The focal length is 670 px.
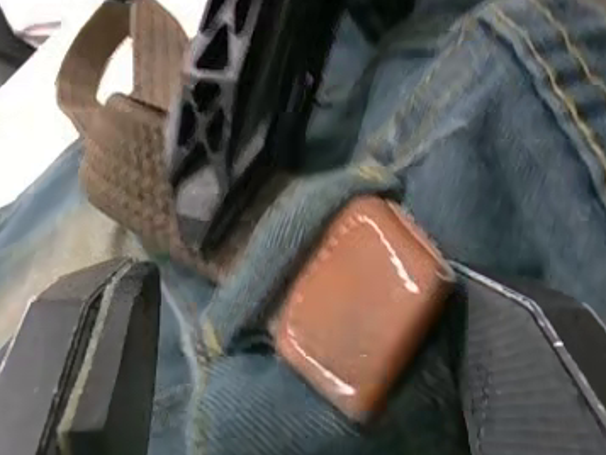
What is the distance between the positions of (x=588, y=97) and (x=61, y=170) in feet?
1.102

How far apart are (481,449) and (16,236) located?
342 mm

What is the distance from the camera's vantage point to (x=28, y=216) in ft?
1.259

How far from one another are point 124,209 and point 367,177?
0.321 feet

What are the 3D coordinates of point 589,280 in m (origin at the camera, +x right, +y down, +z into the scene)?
(0.041, 0.008, 0.099)

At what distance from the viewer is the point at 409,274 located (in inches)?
3.94

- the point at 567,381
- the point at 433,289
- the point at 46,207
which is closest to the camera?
the point at 567,381

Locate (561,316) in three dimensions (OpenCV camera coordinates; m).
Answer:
(0.031, 0.011, 0.083)

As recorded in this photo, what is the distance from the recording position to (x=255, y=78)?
0.159 m

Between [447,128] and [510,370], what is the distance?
0.150 ft

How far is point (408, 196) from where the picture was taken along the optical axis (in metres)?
0.116

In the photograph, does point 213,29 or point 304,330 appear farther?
point 213,29

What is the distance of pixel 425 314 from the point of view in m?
0.097

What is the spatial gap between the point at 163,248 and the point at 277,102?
52mm

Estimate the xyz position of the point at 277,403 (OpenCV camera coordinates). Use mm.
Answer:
(-4, 27, 103)

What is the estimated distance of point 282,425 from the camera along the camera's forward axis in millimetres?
101

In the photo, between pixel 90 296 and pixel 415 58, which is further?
pixel 415 58

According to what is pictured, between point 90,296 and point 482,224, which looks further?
point 482,224

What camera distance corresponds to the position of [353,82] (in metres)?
0.201

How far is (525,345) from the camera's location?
8.4cm

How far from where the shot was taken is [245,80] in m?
0.157

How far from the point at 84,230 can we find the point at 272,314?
0.236 meters

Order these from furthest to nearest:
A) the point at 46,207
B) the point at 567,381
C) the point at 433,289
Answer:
the point at 46,207 → the point at 433,289 → the point at 567,381
